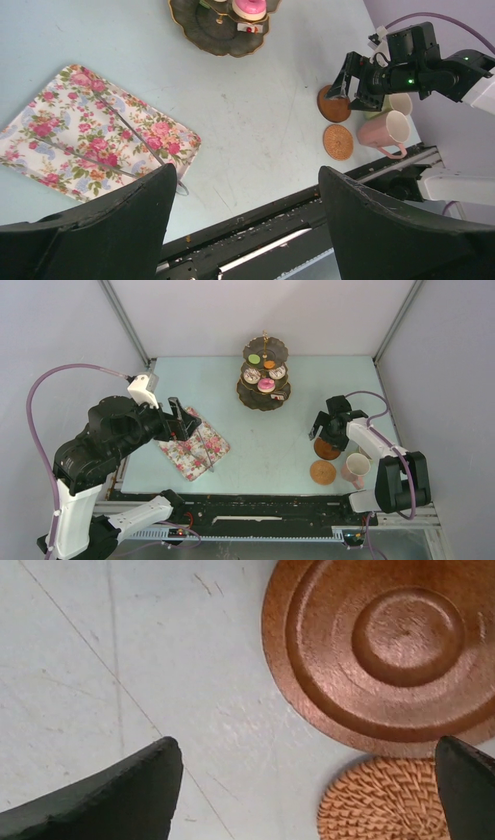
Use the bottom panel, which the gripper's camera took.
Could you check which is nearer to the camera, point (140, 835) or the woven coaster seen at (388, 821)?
Point (140, 835) is nearer.

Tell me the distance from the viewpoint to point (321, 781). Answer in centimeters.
The camera is 22.1 cm from point (321, 781).

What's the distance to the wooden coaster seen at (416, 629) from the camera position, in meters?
About 0.161 m.

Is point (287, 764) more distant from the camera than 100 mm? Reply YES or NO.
YES

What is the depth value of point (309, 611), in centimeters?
About 16.7 cm.

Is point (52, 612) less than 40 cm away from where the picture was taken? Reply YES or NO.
YES

